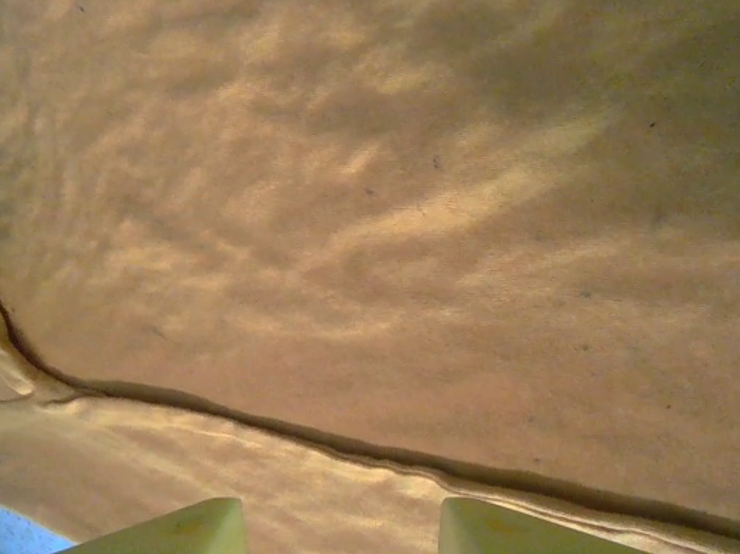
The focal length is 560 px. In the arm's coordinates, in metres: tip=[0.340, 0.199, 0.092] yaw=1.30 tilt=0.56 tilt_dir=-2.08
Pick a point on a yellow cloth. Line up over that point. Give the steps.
Yellow cloth: at (447, 223)
Where the gripper would land: (490, 355)
Error right in the picture ≈ -0.014 m
Error up in the picture ≈ 0.037 m
Picture right, in the arm's axes = (cos(yaw), sin(yaw)) = (cos(1.30), sin(1.30)) = (0.267, 0.964)
Picture up, in the arm's axes = (-sin(yaw), cos(yaw)) = (-0.964, 0.267)
Move = error right × picture right + error up × picture up = -0.014 × (0.267, 0.964) + 0.037 × (-0.964, 0.267) = (-0.039, -0.004) m
Target = tip + move = (0.340, 0.199) + (-0.039, -0.004) = (0.301, 0.195) m
Distance to move = √((-0.039)² + (-0.004)²) = 0.039 m
Lined up to begin with (within 0.02 m)? 0.039 ≥ 0.02, so no
